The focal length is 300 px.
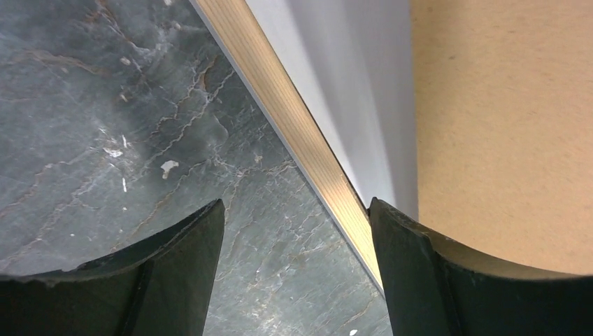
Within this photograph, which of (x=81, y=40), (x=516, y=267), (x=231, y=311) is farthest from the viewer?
(x=231, y=311)

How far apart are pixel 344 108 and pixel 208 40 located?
0.080m

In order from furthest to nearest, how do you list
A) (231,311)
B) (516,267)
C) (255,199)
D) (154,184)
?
(231,311) → (255,199) → (154,184) → (516,267)

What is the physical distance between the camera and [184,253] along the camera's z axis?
0.095 meters

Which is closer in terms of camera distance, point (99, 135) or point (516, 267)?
point (516, 267)

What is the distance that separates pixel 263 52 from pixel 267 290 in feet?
0.492

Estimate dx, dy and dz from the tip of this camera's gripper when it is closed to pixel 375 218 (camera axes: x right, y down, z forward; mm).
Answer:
(36, 4, -10)

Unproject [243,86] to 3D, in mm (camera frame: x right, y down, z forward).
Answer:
(-29, -42, 152)

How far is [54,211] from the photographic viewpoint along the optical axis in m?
0.142

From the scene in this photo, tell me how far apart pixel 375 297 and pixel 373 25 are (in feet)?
0.663

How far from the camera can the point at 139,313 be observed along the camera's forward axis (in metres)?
0.069

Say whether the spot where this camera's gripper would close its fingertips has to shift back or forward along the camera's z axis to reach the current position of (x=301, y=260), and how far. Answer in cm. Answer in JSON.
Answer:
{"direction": "forward", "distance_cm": 5.7}

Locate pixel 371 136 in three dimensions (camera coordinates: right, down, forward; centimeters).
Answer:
(4.4, -2.0, 18.9)

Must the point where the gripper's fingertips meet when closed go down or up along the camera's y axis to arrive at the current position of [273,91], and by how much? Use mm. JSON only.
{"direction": "up", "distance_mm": 58}

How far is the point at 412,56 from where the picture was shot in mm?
183

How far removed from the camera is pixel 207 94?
148mm

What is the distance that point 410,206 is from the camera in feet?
0.749

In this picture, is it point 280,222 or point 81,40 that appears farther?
point 280,222

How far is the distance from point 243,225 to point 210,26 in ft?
0.352

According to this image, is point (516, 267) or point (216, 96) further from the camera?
point (216, 96)

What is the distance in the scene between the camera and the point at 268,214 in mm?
184

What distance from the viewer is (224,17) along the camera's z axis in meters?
0.135

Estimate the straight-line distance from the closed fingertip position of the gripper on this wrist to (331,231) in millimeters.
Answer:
65

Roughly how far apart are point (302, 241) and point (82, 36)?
0.156 metres

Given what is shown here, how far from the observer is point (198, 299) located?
0.109 metres

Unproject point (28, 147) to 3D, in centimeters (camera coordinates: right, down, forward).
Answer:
(-11.8, -1.0, 13.0)
